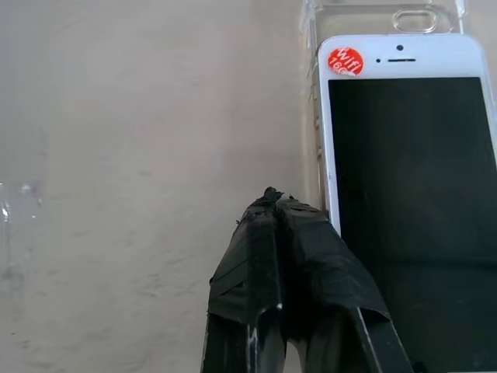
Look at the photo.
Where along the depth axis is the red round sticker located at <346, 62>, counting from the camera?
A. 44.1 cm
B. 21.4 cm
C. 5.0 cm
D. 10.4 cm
D
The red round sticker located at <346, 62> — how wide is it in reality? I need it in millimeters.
12 mm
